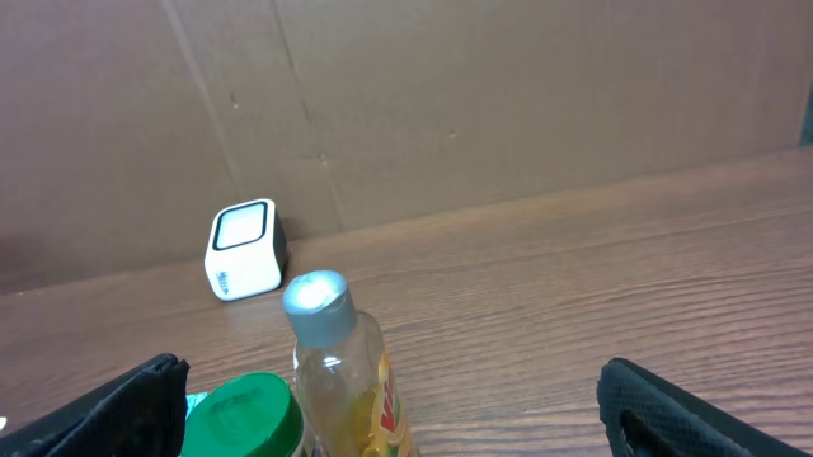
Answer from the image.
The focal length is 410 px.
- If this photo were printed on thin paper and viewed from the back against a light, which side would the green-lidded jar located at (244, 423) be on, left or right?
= right
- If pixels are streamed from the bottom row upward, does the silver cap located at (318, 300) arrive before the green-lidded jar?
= no
